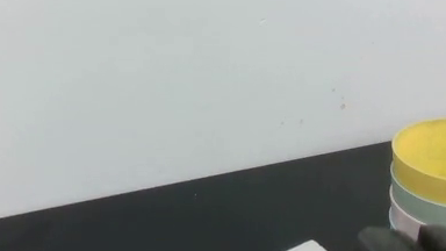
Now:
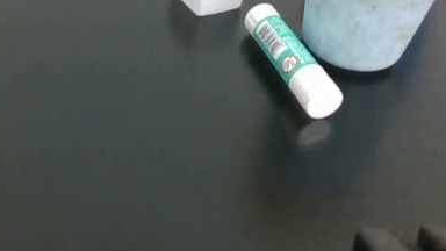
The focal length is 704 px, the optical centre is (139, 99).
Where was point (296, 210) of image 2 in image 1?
out of view
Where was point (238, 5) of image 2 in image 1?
out of view
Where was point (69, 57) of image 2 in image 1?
out of view
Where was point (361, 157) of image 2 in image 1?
out of view
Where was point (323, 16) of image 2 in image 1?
out of view
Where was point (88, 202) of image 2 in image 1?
out of view
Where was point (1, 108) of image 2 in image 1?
out of view
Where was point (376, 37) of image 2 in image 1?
out of view
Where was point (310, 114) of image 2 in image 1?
out of view
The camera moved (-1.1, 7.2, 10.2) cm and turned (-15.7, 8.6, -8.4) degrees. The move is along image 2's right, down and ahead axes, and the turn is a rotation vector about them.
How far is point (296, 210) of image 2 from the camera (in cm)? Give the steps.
Match in image 1: out of view, so can't triangulate
Estimated depth ≈ 34.0 cm
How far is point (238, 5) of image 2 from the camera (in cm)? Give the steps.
Match in image 1: out of view, so can't triangulate
Estimated depth ≈ 48.3 cm
